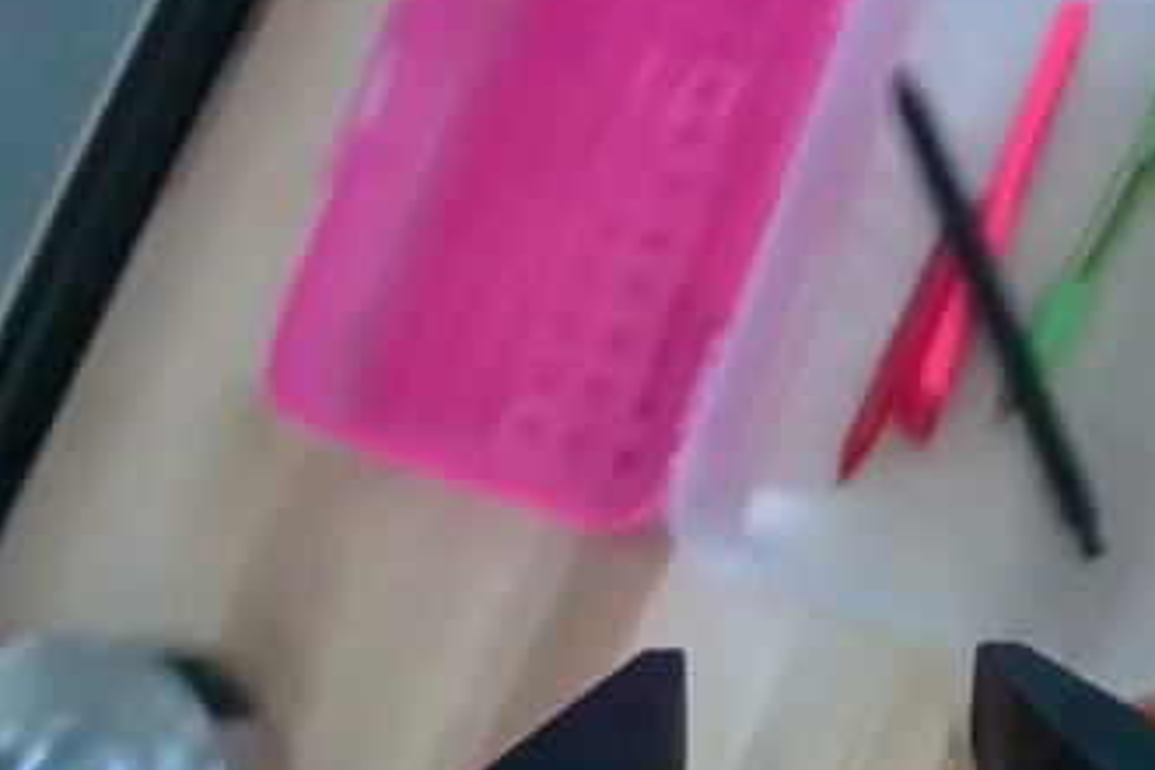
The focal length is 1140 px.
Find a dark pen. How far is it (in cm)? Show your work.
Location: (999, 320)
Opposite edges: (896, 73), (1098, 554)
Apparent span = sqrt((1098 - 896)^2 + (554 - 73)^2) = 522 px
Real span ≈ 15.2 cm
Depth = focal length * real span / apparent span = 1140 * 15.2 / 522 = 33.2 cm
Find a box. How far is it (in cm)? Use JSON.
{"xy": [936, 530], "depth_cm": 31.1}
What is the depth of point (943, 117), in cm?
33.1
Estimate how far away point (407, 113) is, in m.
0.357
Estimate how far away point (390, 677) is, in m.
0.345
